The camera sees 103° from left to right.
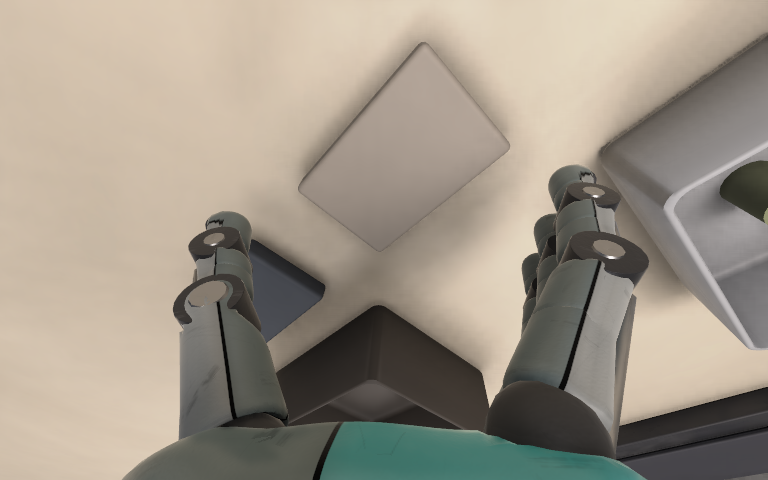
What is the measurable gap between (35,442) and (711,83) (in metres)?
0.800

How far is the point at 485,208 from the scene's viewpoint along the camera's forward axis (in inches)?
6.83

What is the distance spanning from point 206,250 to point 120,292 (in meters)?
0.200

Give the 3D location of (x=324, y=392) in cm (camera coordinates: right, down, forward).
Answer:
(-4.0, 10.2, 20.4)

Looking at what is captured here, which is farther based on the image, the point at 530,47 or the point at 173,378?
the point at 173,378

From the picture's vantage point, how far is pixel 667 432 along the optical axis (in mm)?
292

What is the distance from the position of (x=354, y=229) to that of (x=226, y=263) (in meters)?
0.083

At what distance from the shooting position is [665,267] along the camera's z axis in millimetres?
192

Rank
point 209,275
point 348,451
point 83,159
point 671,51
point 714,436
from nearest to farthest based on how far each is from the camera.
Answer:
point 348,451 → point 209,275 → point 671,51 → point 83,159 → point 714,436

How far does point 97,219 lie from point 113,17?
0.403 ft

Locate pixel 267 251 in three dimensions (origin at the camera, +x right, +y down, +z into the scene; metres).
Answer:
(-0.074, 0.007, 0.195)

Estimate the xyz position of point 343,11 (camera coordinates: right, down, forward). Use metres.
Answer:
(-0.016, -0.092, 0.123)

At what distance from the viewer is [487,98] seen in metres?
0.139

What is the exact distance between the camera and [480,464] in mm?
33

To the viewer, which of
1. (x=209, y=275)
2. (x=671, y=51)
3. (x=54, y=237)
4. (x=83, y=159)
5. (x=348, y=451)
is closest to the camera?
(x=348, y=451)

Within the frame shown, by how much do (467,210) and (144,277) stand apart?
0.231 m

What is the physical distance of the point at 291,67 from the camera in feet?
0.446

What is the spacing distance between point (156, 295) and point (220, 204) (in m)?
0.113

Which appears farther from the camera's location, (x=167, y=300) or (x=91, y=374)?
(x=91, y=374)

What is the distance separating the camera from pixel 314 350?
253 mm

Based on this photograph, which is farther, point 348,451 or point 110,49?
point 110,49

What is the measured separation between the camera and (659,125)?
0.428 ft

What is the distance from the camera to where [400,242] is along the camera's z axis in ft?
0.627
